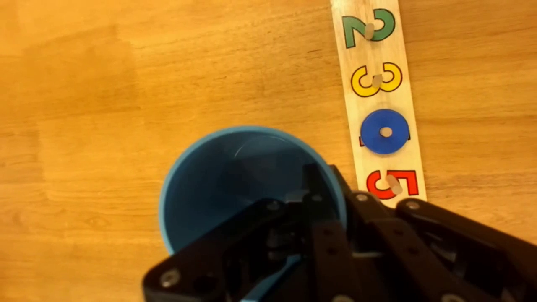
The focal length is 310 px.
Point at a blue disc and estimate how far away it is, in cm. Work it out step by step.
Pixel: (383, 118)
Edges: (360, 131), (408, 131)
Size in the image = 408 - 360 = 48 px
Actual size ≈ 3.8 cm
Distance from the camera = focal length · actual size / size in the image = 310 · 3.8 / 48 = 24.5 cm
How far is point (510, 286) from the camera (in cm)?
9.2
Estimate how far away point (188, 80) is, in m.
0.323
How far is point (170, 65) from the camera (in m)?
0.328
